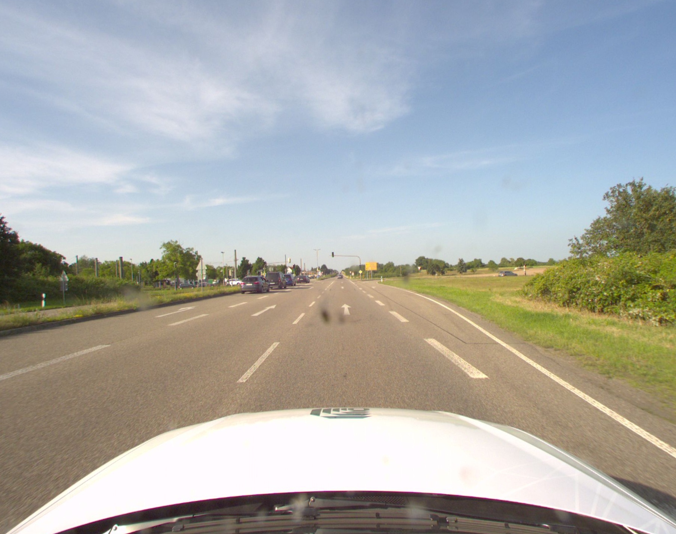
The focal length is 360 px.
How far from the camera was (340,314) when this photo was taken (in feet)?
43.3

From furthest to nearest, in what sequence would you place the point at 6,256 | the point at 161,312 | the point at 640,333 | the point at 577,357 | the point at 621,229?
the point at 6,256, the point at 621,229, the point at 161,312, the point at 640,333, the point at 577,357

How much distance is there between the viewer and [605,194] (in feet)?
74.0

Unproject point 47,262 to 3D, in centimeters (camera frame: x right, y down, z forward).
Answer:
(-4906, -65, 6067)

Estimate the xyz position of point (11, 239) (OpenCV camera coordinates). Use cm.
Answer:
(-2646, -219, 2906)

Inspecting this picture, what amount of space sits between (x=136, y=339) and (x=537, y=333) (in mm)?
9377

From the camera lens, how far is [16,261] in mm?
29356

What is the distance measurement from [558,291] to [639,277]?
3262mm

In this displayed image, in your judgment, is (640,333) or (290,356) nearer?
(290,356)

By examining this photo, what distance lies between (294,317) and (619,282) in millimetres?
10751

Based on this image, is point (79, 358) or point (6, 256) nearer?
point (79, 358)

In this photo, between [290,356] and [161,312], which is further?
[161,312]

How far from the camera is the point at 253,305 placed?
1799 cm

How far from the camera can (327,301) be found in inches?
776

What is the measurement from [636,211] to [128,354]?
25.9 metres

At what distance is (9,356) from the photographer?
692cm

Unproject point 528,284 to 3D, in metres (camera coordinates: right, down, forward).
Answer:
(8.97, 0.80, 17.10)

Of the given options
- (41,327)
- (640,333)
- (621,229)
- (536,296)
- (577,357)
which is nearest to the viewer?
(577,357)

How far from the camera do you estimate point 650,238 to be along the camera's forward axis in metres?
20.1

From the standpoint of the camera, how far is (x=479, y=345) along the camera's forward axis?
7.42 metres

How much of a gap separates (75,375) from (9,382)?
79 cm

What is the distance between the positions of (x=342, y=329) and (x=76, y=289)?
4081 centimetres

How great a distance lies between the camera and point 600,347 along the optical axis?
22.0 feet
